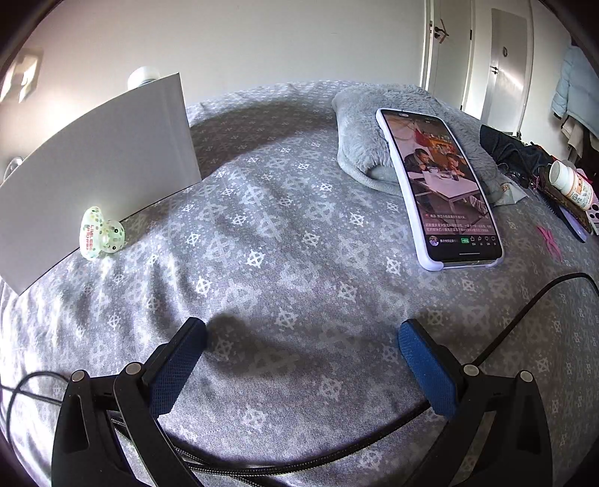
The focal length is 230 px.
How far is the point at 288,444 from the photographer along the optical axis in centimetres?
8.1

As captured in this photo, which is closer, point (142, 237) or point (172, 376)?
point (172, 376)

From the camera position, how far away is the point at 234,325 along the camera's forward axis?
12.2cm

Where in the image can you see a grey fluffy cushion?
(359, 124)

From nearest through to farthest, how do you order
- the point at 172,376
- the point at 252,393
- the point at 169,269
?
the point at 172,376 → the point at 252,393 → the point at 169,269

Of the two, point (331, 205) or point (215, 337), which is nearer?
point (215, 337)

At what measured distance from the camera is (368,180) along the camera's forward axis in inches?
7.31

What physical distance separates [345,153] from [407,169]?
0.062 m

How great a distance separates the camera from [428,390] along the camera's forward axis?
0.071m

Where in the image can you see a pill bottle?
[571,184]

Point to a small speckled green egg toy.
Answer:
(100,233)

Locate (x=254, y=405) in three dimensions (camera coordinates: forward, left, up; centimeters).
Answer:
(9.4, 2.5, -7.8)

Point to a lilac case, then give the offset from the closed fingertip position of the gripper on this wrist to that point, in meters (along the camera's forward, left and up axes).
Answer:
[438, 187], offset (0.022, -0.102, 0.083)

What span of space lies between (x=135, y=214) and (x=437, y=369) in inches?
10.13

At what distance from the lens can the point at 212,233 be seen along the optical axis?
16.1 cm

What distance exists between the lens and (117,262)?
0.145 metres

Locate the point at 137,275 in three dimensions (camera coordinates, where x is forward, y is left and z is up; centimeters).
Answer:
(13.7, 12.2, -2.0)

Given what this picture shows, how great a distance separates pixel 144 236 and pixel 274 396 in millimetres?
161

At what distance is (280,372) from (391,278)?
86 millimetres

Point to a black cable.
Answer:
(524, 311)

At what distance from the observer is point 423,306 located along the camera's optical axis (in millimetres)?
123

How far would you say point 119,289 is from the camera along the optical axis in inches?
5.07
